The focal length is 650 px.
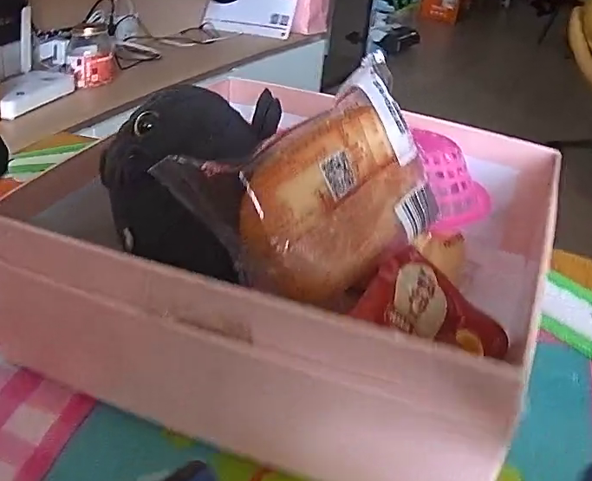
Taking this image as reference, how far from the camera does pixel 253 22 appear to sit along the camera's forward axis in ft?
6.654

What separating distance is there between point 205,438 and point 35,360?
8.0cm

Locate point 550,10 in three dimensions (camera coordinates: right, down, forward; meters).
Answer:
(1.534, -1.485, 3.666)

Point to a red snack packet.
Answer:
(431, 305)

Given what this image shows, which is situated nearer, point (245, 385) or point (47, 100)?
point (245, 385)

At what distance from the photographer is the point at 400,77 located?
8.768 feet

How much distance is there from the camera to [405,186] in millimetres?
245

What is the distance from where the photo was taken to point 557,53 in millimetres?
3506

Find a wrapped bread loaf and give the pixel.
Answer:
[335, 192]

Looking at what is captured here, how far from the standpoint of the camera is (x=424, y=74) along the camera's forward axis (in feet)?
9.026

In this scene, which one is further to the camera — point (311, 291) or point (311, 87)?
point (311, 87)

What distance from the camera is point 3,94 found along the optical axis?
1.279 m

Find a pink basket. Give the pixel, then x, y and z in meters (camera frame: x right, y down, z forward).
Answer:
(452, 179), at (0.070, -0.028, 0.286)

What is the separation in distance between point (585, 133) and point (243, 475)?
242.1 cm

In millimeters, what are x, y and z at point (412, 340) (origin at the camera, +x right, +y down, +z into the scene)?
(31, 26, 168)

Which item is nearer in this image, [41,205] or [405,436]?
[405,436]

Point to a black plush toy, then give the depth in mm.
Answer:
(144, 212), 240 mm

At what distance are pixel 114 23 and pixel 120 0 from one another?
0.293 ft

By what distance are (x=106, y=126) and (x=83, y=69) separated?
0.594 ft

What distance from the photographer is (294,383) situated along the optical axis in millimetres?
187

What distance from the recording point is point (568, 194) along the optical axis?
1.776 m

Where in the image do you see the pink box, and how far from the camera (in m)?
[249,366], 0.191 m
